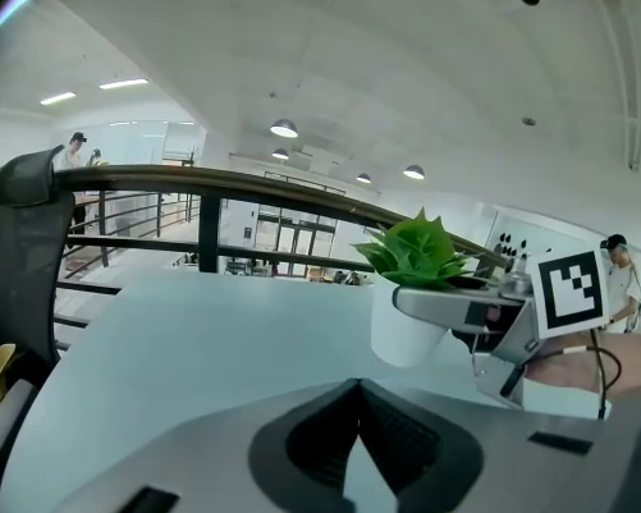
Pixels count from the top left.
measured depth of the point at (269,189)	569 millimeters
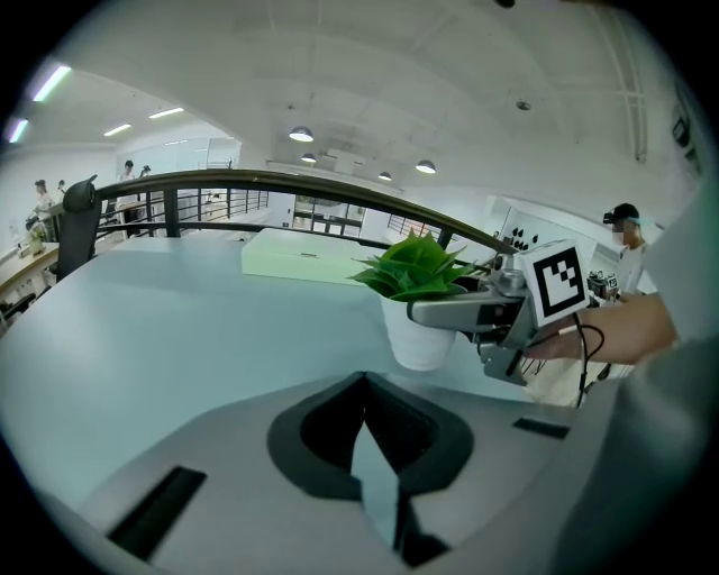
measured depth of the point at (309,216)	7489 millimeters
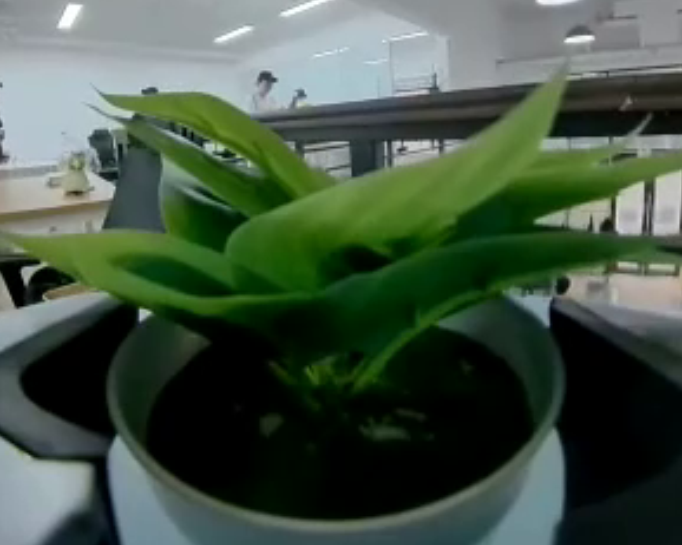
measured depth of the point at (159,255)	82 millimeters
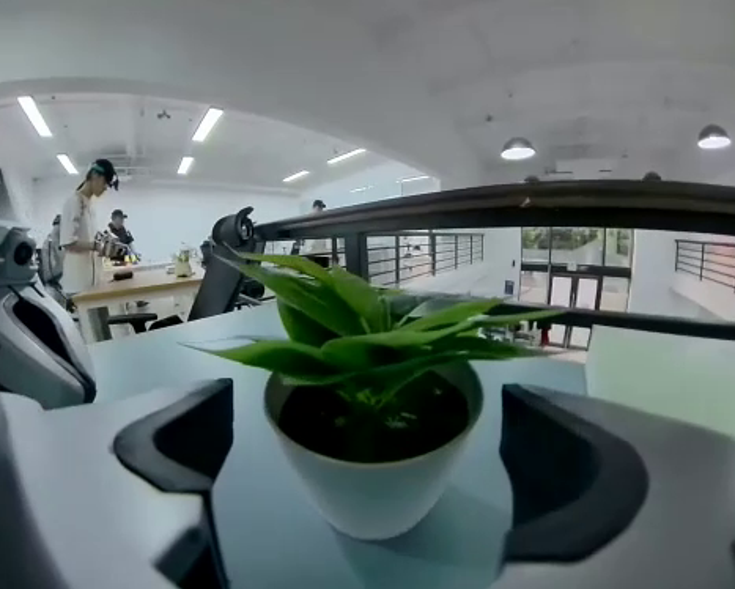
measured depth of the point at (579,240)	5472 millimeters
